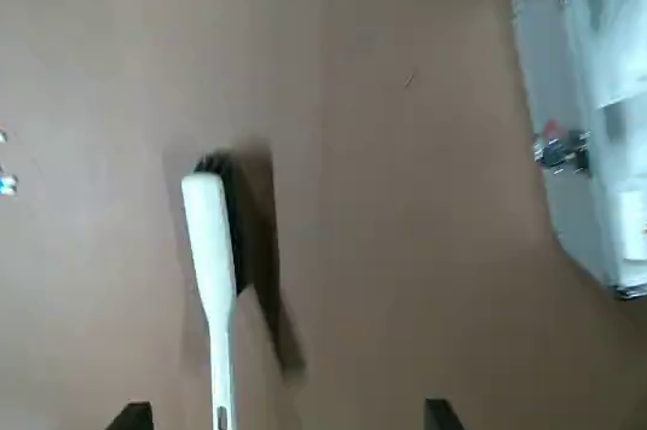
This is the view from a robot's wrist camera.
the handle at (224,407) range from camera: 18 inches
Image up/down needed from the tool axis for the handle at (224,407): Down
lateral and vertical fingertip move to the brush at (208,187): 4 inches to the left and 3 inches up
